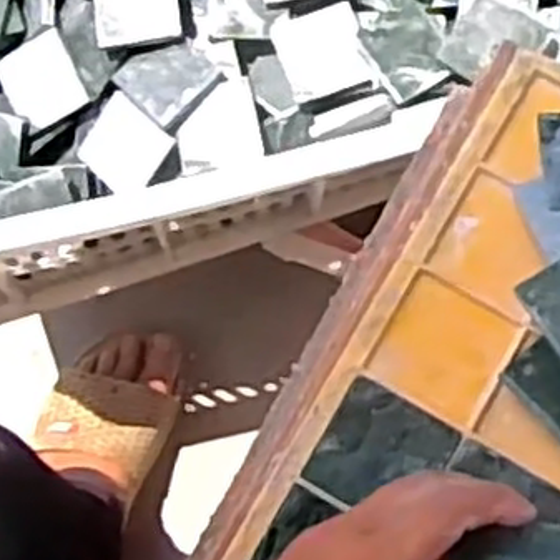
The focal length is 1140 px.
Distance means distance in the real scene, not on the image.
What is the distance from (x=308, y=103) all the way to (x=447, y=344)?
0.233 metres

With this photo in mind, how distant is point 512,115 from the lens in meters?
0.508

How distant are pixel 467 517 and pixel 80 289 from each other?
38.8 cm

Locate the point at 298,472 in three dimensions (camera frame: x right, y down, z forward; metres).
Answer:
(0.008, 0.080, 0.475)

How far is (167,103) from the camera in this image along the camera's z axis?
66.2cm

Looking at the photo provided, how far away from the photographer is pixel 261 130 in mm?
681

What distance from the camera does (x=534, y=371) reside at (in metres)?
0.469

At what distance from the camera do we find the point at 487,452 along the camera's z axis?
1.554 feet

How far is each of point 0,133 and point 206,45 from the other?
0.443 ft

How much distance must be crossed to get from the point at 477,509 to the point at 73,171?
1.195 ft

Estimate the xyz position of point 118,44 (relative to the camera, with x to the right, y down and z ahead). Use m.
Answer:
(-0.095, -0.139, 0.671)

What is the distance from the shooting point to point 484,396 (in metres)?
0.481

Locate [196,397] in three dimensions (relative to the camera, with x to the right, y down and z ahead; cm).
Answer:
(-6.4, 9.1, 87.7)

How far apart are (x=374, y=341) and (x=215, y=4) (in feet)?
0.905

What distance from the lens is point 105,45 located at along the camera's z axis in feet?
2.197

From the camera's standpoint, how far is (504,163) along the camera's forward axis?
50.1 centimetres

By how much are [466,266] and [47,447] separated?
41.4 cm

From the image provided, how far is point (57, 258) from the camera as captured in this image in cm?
68.0
